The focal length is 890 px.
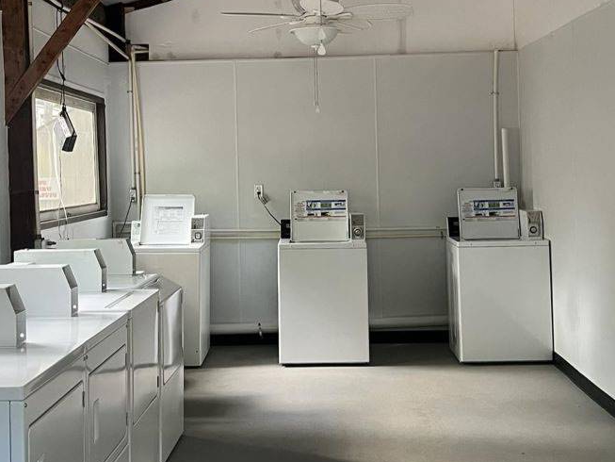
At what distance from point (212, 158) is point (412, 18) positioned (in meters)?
2.02

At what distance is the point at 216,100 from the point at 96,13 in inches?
45.7

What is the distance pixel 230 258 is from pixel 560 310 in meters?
2.77

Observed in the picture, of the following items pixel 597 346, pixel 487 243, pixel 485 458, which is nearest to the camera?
pixel 485 458

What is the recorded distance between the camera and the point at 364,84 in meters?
7.36

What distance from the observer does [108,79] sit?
749cm

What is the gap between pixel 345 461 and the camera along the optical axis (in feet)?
14.0

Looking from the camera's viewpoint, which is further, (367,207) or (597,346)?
(367,207)

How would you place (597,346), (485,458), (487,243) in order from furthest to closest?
(487,243) → (597,346) → (485,458)

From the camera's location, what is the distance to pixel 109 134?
294 inches

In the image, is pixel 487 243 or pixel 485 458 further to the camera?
pixel 487 243

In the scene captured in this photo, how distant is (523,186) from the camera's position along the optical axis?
7117mm

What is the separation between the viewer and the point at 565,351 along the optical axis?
6.02 m

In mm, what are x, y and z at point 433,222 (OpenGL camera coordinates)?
(1040, 72, -7348)

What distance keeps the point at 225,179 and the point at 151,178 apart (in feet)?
2.07

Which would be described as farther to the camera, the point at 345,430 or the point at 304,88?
the point at 304,88

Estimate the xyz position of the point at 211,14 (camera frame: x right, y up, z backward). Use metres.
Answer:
(-0.81, 1.81, -7.50)

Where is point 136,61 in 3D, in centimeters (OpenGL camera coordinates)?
(-143, 141, -746)

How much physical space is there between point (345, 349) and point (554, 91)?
230 cm

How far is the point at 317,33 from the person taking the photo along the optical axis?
5.74 m

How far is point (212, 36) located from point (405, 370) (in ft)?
10.7

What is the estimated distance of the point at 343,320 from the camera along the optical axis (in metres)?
6.39

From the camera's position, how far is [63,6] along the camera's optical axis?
5910 mm
